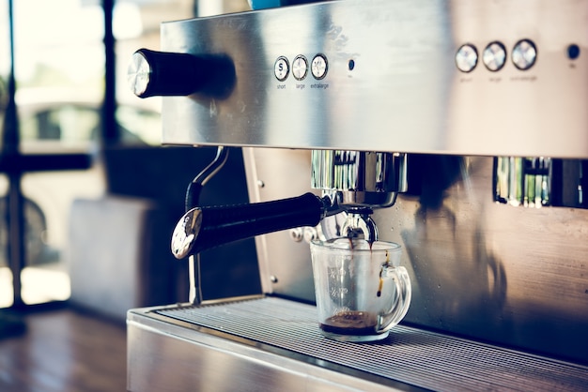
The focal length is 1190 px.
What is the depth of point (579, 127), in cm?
73.0
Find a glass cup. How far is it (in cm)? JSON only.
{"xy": [359, 288], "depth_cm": 90.0}
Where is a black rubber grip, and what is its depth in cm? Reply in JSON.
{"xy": [255, 219], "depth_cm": 86.2}
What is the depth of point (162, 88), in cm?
91.3
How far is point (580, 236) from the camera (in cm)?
85.6
